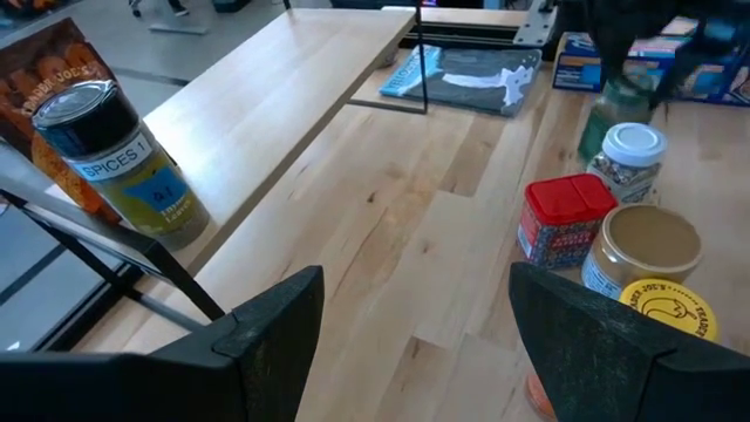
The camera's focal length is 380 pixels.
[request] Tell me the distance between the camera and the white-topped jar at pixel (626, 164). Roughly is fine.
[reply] ~315 mm
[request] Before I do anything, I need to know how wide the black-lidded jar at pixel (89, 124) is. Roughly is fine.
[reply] ~40 mm
